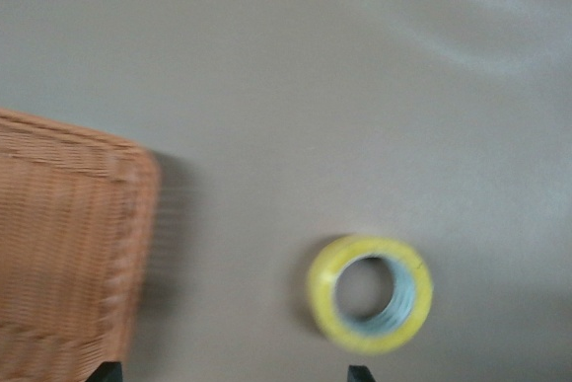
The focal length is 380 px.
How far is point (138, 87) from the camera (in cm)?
37.3
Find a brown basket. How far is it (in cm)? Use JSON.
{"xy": [49, 201], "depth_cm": 37.9}
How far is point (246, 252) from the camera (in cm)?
39.0
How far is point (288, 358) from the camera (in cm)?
39.9
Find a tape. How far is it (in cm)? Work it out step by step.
Location: (378, 335)
Edges: (363, 353), (375, 237)
Size in pixels = √((375 - 363)² + (353 - 237)²) = 117 px
True size ≈ 11.0 cm
Distance = focal length × true size / size in pixels = 380 × 11.0 / 117 = 35.7 cm
